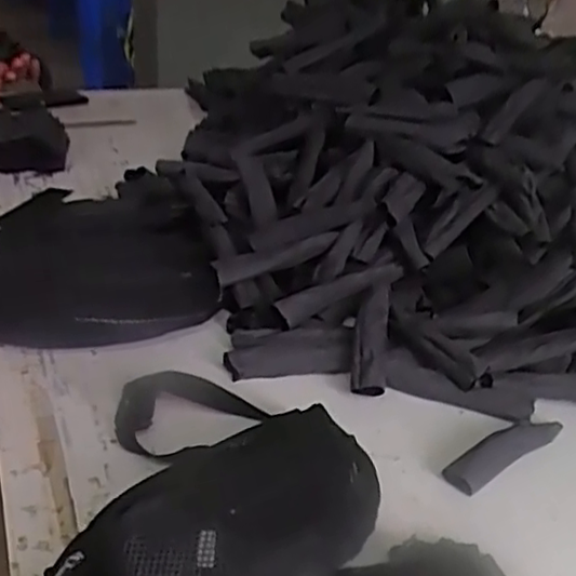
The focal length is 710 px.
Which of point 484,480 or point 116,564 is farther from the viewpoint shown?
point 484,480

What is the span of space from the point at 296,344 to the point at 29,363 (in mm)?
278

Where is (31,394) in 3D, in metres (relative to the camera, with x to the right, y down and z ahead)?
(-0.254, 0.106, 0.691)

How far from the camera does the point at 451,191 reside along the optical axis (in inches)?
33.38

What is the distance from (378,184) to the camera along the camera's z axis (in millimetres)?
831

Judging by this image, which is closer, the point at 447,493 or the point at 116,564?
the point at 116,564

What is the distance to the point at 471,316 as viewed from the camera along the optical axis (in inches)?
30.34

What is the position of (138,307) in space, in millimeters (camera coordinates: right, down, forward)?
(-166, 22, 783)

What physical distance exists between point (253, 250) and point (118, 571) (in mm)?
474

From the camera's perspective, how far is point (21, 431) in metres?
0.637

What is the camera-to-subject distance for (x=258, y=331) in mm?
775

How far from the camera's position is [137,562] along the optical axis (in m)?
0.429

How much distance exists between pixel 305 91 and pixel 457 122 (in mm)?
233

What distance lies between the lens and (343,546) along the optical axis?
488 mm

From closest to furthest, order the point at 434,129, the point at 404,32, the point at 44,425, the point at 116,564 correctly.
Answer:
the point at 116,564 → the point at 44,425 → the point at 434,129 → the point at 404,32

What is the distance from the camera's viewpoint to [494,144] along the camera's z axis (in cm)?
87.1

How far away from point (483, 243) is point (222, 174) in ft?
1.304

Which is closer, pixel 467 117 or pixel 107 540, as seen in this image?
pixel 107 540

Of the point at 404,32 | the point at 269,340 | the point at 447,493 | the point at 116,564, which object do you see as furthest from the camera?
the point at 404,32

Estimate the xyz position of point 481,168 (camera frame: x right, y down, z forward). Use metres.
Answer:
(0.229, -0.141, 0.856)

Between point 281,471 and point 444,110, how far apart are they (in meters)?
0.523

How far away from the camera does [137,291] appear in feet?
2.596

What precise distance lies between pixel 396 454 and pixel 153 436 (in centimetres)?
21.7
